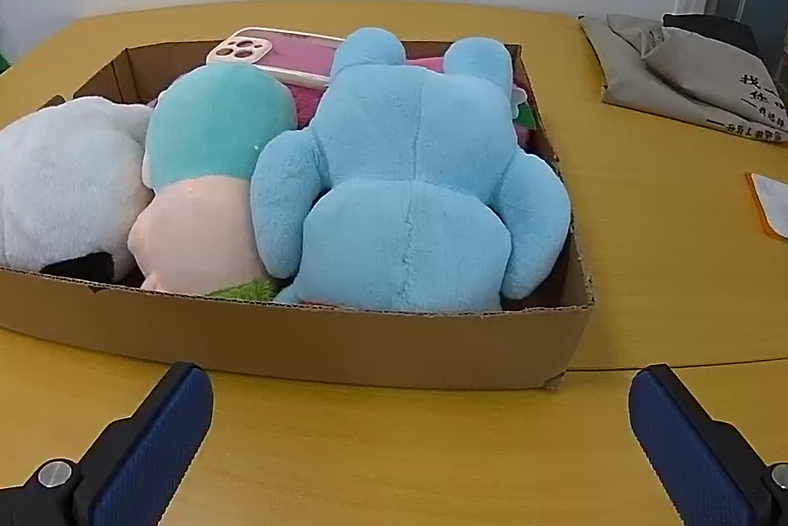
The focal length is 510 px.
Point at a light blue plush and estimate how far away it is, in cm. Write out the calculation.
Position in the image: (412, 187)
Edges: (258, 160), (563, 184)
Size in the image = √((563 - 258)² + (184 - 160)²) = 306 px
Actual size ≈ 15.4 cm
Depth = focal length × actual size / size in the image = 510 × 15.4 / 306 = 25.7 cm
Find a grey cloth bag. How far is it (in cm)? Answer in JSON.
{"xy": [690, 75], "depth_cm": 56.8}
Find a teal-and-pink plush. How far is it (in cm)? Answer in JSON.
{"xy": [205, 178], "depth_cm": 24.3}
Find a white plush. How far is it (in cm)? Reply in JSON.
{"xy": [53, 187], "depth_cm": 23.4}
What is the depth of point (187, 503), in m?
0.212
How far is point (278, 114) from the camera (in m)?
0.269
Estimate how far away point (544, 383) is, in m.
0.273
